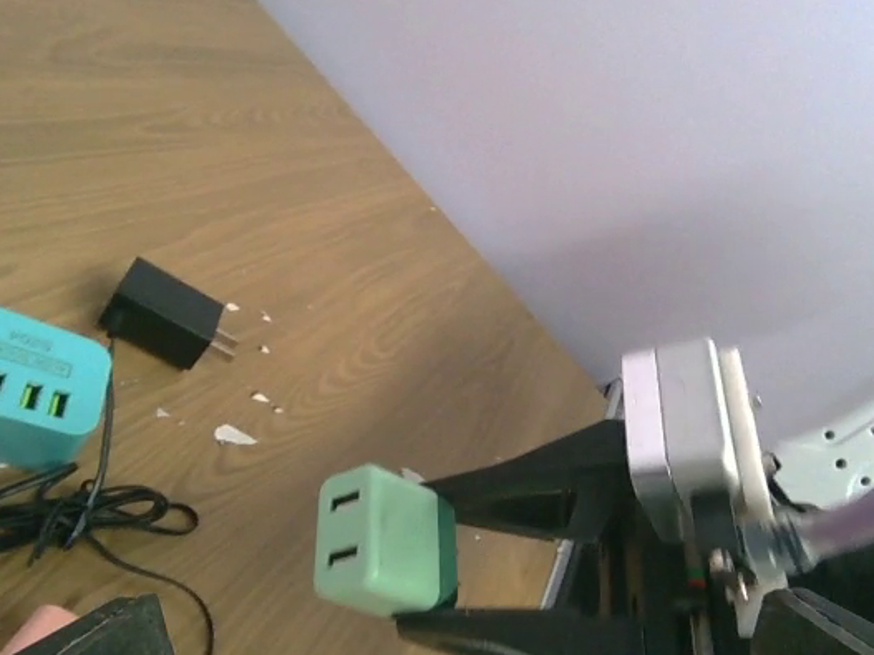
1. Which would be the incorrect pick if the instruction was 'take the one on the left in this view', the green block located at x=385, y=554 or the plug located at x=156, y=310?
The green block.
2. Making a collage where they overlap and the real depth order is kept, which of the green block located at x=385, y=554 or the plug goes behind?
The plug.
3. Which side of the plug, right or left in the camera view, faces away from the teal power strip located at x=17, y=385?
Right.
4. Pulling the teal power strip toward the side edge of the photo it's farthest from: left or right?
Right.
5. Using a heat-style depth colormap where near is light and far is dark, would the green block located at x=385, y=554 or the plug be the lighter patch? Answer the green block located at x=385, y=554 or the plug.
The green block.
